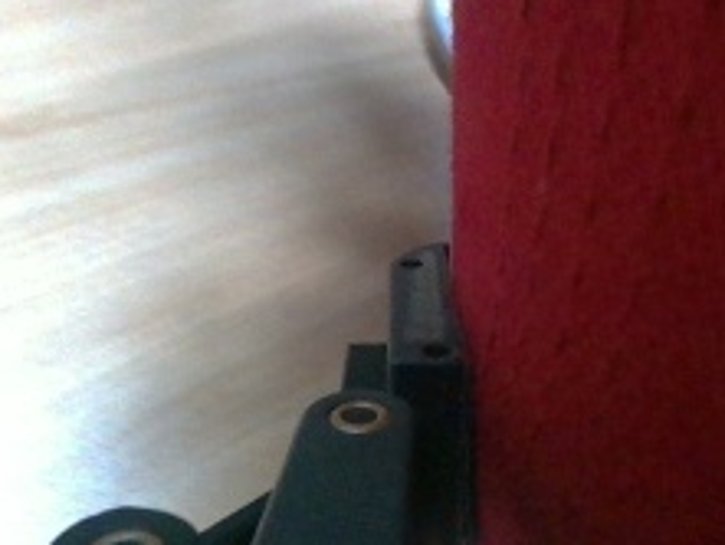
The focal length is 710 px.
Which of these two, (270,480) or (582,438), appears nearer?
(582,438)

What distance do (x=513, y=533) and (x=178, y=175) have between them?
0.12 metres

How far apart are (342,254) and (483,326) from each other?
0.273 ft

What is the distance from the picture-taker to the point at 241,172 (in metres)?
0.17

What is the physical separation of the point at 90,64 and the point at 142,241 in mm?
60

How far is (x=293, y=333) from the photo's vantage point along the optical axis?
147 mm

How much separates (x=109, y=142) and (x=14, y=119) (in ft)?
0.07

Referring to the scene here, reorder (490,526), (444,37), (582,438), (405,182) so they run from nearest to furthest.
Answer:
(582,438), (490,526), (405,182), (444,37)

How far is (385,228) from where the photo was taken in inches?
6.64

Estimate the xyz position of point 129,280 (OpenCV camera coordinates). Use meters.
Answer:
(-0.047, 0.002, 0.148)

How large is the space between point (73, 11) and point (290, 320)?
11.2 cm

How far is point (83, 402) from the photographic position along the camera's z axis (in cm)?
13.1

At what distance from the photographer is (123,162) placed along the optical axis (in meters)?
0.17

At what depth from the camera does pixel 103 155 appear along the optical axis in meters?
0.17

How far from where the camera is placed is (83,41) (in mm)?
190

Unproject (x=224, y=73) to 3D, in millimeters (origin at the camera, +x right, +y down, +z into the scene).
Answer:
(-36, -53, 192)

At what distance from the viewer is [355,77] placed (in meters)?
0.20

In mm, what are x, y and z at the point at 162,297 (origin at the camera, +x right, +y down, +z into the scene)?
(-40, 5, 147)

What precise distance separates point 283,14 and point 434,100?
53 millimetres

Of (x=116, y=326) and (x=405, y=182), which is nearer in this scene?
(x=116, y=326)

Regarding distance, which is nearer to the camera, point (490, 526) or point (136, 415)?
point (490, 526)

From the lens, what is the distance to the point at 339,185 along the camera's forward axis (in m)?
0.17

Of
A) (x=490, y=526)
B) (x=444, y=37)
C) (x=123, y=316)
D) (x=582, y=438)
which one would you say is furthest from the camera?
(x=444, y=37)
